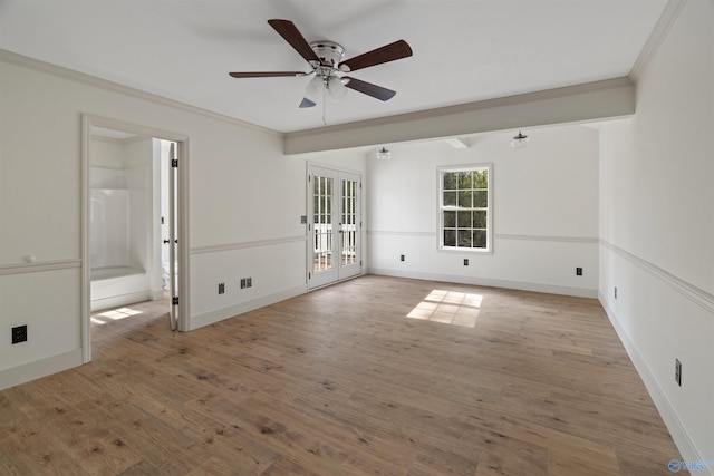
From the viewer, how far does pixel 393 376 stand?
110 inches

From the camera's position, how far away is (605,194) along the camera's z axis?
461 cm

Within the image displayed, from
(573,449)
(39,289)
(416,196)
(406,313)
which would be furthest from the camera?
(416,196)

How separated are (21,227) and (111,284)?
240cm

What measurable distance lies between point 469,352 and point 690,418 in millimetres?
1607

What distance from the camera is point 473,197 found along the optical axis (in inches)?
248

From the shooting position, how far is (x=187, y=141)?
3836 millimetres

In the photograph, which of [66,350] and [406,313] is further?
[406,313]

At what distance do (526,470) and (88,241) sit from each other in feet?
12.1

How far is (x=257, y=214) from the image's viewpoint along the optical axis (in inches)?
187

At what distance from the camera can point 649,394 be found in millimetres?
2453

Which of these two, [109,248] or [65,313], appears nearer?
[65,313]

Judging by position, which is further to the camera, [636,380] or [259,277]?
[259,277]

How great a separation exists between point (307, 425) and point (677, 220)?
2477 millimetres

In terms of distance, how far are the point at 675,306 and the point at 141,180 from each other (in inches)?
251

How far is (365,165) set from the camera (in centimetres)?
725

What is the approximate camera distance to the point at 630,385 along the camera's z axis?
2.61m

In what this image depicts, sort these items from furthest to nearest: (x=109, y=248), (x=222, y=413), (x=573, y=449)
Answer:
1. (x=109, y=248)
2. (x=222, y=413)
3. (x=573, y=449)

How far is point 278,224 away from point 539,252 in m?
4.19

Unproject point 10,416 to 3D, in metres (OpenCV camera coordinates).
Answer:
(-2.26, 1.17, 2.26)

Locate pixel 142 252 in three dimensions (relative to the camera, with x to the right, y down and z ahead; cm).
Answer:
(-334, 23, 538)

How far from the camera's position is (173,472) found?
1755mm

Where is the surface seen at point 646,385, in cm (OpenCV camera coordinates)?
(214, 109, 256)
